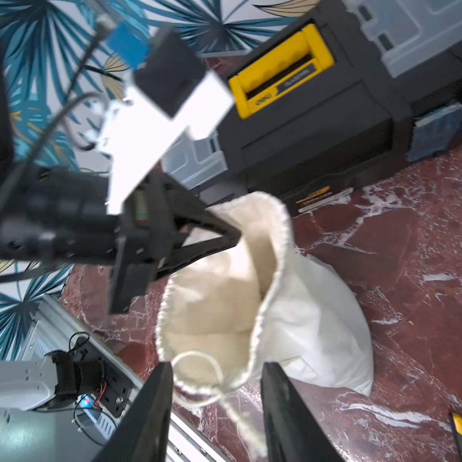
Operator: In image terms, is the cream cloth drawstring soil bag at (279, 300) left of the end effector?
Robot: no
Operator: Is the gripper going to be short of the cream cloth drawstring soil bag at (279, 300) even after moving 4 centimeters in the direction it points?
Robot: yes
